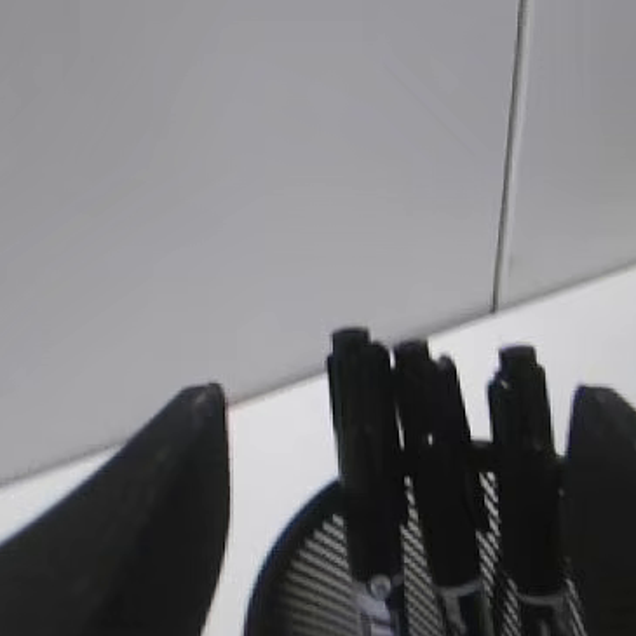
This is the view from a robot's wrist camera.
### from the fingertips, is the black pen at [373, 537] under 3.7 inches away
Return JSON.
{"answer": true}

